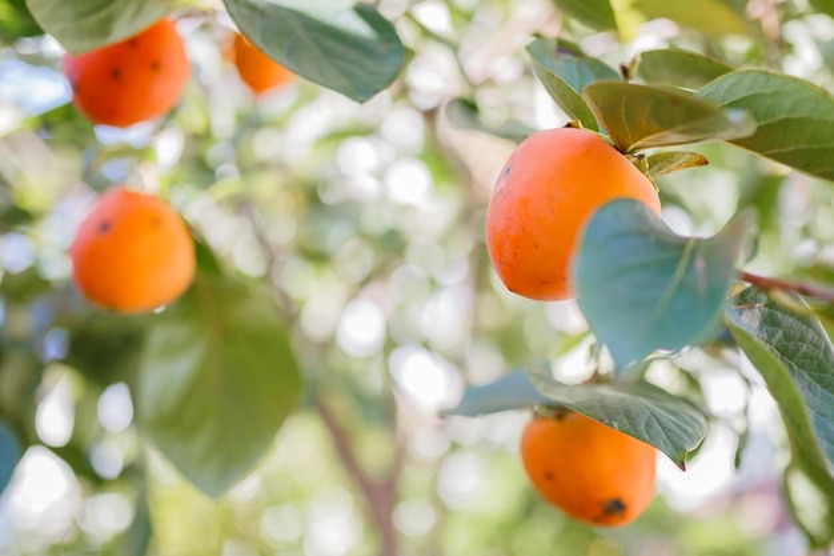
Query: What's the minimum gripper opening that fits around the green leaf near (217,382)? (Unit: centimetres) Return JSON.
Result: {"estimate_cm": 9.5}
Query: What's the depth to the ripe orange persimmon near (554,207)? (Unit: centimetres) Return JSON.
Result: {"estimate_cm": 50.0}
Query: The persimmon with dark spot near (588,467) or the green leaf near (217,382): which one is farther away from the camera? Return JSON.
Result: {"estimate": "green leaf"}
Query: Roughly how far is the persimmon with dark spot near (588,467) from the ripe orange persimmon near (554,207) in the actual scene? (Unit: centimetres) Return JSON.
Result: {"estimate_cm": 16.7}
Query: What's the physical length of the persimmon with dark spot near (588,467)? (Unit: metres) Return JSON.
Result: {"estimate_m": 0.065}
